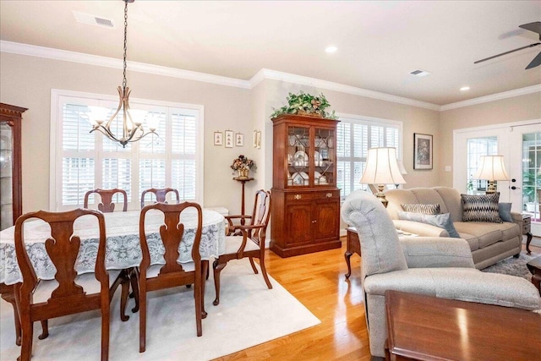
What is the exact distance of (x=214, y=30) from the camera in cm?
273

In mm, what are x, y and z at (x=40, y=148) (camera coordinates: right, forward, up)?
(-2865, 3209, 399)

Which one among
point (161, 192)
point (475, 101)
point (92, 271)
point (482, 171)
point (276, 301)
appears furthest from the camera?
point (475, 101)

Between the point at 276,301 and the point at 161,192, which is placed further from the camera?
the point at 161,192

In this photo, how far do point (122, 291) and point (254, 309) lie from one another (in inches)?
42.6

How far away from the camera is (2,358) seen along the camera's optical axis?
5.48 ft

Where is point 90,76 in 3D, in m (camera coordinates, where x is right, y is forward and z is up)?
(-2.37, 3.41, 1.37)

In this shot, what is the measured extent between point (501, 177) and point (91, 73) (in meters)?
5.98

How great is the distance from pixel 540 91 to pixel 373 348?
5.49 meters

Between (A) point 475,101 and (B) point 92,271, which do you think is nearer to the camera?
(B) point 92,271

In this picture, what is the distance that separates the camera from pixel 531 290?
4.20 ft

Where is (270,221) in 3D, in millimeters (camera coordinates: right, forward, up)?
(7, 4035, -648)

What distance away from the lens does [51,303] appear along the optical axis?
5.04 ft

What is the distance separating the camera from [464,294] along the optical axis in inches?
52.4

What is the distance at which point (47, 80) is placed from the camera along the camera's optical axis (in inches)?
127

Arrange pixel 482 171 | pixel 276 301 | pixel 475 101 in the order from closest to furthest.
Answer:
1. pixel 276 301
2. pixel 482 171
3. pixel 475 101

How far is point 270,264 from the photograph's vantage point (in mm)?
3400

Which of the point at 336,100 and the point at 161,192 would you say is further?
the point at 336,100

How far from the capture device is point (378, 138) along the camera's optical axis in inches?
200

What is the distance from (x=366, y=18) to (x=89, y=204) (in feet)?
13.0

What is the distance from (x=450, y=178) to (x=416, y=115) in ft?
5.24

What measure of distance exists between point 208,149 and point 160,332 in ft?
8.86

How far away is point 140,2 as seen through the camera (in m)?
2.29
